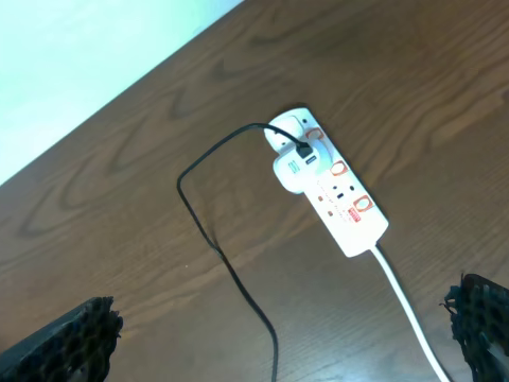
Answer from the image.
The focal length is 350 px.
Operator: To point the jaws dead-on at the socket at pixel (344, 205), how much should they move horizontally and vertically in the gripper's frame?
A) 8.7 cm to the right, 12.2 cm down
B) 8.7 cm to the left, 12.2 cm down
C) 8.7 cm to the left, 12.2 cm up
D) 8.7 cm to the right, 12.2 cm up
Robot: A) 8.7 cm to the right, 12.2 cm down
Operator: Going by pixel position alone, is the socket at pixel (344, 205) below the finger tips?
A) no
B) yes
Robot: A) no
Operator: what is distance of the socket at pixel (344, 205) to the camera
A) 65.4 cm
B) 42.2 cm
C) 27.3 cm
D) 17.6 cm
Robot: B) 42.2 cm
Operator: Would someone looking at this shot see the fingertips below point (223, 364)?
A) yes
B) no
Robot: B) no
